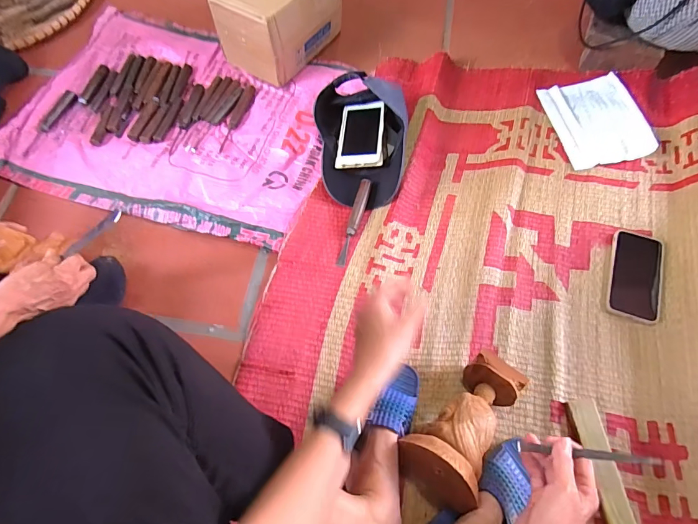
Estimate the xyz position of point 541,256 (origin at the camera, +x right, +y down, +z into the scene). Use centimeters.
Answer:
(33.8, -1.0, 69.1)

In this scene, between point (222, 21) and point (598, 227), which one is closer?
point (598, 227)

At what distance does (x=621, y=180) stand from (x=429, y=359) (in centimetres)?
51.7

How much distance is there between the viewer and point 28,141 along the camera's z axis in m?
0.827

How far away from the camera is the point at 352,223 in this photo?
27.88 inches

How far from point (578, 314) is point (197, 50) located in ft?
3.158

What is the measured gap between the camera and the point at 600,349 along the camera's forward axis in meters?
0.622

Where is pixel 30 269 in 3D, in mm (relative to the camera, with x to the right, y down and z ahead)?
(-426, 10, 541)

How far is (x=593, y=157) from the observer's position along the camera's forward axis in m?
0.761

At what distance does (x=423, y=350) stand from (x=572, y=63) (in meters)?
0.738

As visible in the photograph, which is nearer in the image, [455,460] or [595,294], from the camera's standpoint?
[455,460]

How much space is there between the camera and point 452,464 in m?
0.457

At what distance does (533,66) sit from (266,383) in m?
0.861

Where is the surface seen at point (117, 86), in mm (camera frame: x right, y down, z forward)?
(-506, -385, 881)

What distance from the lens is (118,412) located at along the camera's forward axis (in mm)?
262

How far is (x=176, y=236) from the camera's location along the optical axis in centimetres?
72.4

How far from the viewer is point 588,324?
25.11 inches

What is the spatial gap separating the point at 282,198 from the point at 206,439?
501 millimetres

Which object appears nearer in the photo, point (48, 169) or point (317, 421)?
point (317, 421)

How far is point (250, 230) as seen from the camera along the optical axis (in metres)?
0.715

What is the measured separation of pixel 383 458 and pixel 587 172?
0.645 meters

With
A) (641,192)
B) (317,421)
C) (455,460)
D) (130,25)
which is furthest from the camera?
(130,25)

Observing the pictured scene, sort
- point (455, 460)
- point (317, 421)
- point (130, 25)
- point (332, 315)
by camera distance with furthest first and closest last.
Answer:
point (130, 25) > point (332, 315) > point (455, 460) > point (317, 421)
